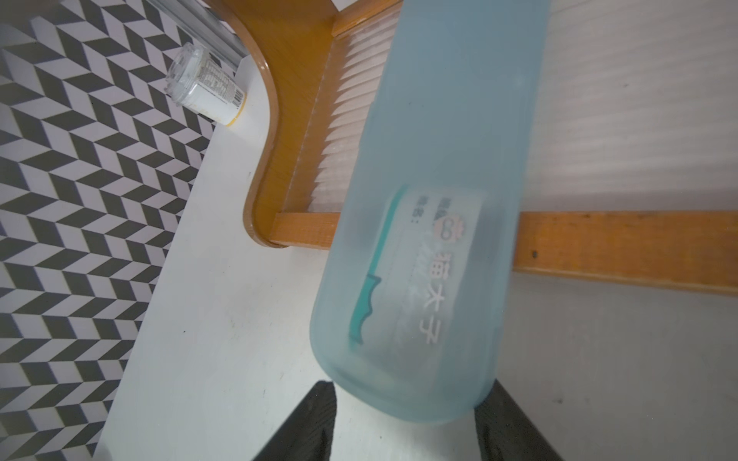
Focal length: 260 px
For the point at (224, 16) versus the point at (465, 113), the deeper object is the point at (224, 16).
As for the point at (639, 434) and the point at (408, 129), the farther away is the point at (408, 129).
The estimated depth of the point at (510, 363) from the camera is 0.098 metres.
